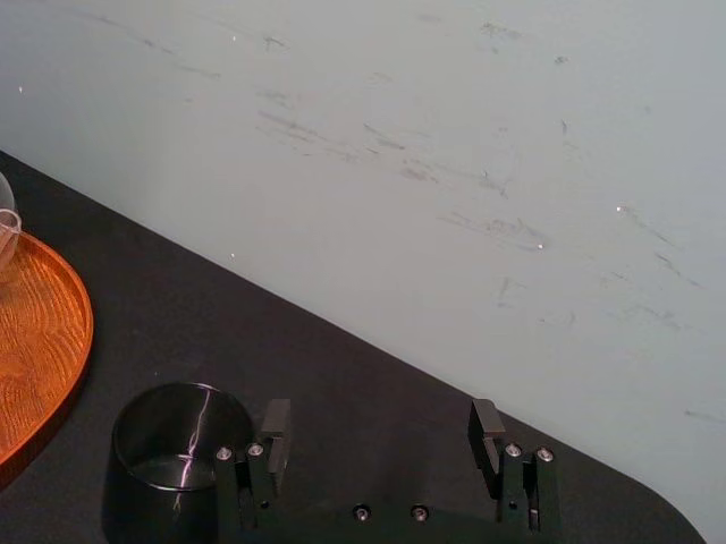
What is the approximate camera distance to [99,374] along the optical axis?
0.952ft

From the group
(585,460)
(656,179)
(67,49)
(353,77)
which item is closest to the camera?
(656,179)

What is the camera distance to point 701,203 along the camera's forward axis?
31.4 centimetres

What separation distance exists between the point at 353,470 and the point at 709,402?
291mm

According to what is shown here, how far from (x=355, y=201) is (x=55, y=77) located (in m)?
0.345

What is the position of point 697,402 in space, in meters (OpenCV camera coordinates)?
(0.268, 0.100, 0.357)

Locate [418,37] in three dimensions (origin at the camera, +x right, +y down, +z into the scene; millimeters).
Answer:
(40, -184, 338)

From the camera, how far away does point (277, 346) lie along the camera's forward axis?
379mm

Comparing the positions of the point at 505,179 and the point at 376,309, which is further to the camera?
the point at 376,309

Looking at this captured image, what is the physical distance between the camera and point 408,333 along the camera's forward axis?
0.419 meters

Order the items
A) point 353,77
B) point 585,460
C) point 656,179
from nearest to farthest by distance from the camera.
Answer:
point 656,179, point 353,77, point 585,460

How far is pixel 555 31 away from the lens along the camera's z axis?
30.9cm

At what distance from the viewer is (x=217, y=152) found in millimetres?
422

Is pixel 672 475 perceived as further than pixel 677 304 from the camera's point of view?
Yes

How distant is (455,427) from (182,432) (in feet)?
0.707

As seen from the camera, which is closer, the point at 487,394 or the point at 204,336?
the point at 204,336

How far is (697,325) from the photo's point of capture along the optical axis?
1.113 ft

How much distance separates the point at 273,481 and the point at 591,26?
33.9 centimetres

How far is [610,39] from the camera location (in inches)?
11.83

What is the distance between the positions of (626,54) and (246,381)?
1.155ft

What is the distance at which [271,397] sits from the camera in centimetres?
32.7

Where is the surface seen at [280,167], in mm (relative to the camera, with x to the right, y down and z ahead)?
(-77, -102, 406)

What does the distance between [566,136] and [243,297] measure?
1.002 ft
